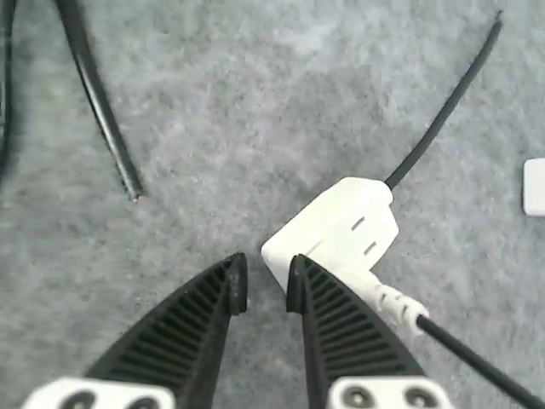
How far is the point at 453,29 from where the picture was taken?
0.190 metres

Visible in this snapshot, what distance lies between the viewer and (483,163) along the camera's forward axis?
19.6 centimetres

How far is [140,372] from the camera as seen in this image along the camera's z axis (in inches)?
3.11

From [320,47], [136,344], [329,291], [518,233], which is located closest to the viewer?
[136,344]

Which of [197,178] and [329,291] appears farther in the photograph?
[197,178]

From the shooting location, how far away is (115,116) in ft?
0.413

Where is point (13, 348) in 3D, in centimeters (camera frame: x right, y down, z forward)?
(-7.9, 4.2, 11.4)

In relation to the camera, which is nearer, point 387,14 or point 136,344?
point 136,344

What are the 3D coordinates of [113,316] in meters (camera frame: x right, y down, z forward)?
(-0.054, 0.036, 0.124)

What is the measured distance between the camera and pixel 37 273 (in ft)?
0.382

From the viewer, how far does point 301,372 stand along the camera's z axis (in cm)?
15.1

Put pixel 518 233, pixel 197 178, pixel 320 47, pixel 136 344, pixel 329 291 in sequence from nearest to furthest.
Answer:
1. pixel 136 344
2. pixel 329 291
3. pixel 197 178
4. pixel 320 47
5. pixel 518 233

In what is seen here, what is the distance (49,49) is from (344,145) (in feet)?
0.359

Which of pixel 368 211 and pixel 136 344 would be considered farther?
pixel 368 211

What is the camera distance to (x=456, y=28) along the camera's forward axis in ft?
0.627

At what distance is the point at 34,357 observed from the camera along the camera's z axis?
11.6cm

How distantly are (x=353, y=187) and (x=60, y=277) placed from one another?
10.5 centimetres

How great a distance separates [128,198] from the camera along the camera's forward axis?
127mm

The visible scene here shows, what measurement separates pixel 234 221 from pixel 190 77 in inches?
2.09

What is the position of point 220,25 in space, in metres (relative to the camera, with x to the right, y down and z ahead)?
(-0.022, -0.065, 0.141)

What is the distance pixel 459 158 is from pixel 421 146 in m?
0.025

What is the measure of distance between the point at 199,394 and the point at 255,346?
62mm
